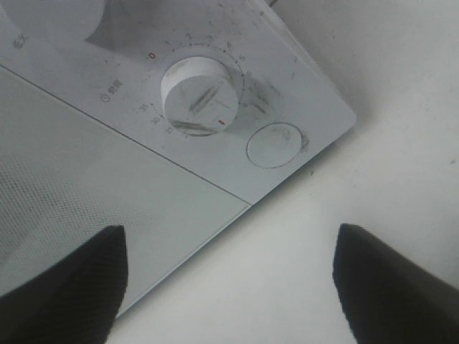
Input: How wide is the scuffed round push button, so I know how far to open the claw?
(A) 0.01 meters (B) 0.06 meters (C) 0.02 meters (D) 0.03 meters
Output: D
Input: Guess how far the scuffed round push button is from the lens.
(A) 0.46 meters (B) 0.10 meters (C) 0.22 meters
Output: C
